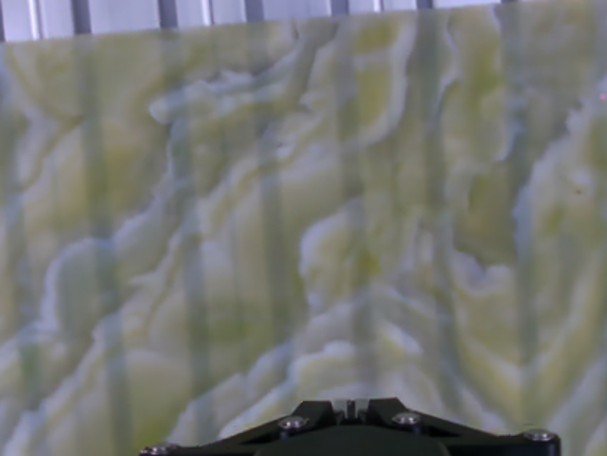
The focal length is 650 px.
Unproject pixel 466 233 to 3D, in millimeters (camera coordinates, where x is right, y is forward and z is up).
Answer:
(79, 309, -2)

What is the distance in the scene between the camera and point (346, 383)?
0.316 meters

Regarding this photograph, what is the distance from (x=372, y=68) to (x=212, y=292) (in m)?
0.131

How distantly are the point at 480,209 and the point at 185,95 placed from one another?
15.0cm

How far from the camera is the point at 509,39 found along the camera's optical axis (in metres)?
0.303

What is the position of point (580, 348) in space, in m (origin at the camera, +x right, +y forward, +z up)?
(0.135, 0.309, -0.059)

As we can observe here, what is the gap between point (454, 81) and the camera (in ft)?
1.003

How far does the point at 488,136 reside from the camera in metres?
0.306

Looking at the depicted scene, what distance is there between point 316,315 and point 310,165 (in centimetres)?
7.2

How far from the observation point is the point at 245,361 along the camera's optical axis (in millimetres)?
317

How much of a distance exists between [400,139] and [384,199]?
3.0 centimetres

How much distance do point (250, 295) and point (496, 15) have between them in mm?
177

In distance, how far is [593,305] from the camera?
1.009 feet

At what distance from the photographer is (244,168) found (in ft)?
1.026

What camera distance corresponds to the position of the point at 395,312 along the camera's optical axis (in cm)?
31.3

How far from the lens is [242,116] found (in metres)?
0.311

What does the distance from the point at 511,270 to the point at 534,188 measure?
0.041 meters

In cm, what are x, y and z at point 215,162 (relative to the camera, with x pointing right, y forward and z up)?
(-4.1, 31.3, 3.1)
